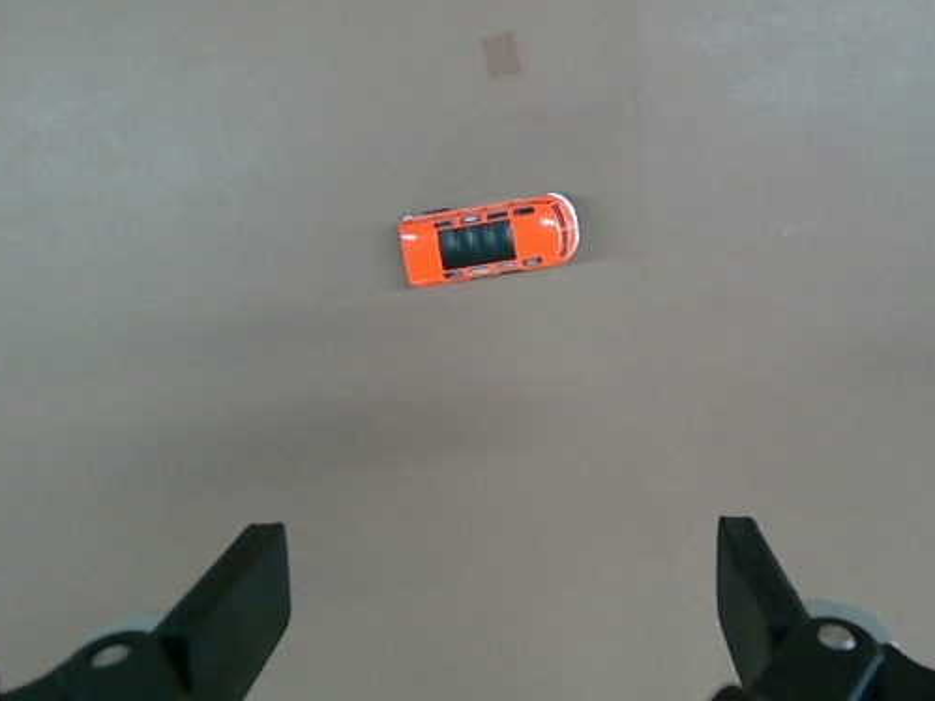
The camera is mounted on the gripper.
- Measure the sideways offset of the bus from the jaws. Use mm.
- left: 34 mm
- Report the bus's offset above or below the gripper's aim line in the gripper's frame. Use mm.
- up: 45 mm
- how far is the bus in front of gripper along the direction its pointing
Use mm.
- approx. 330 mm
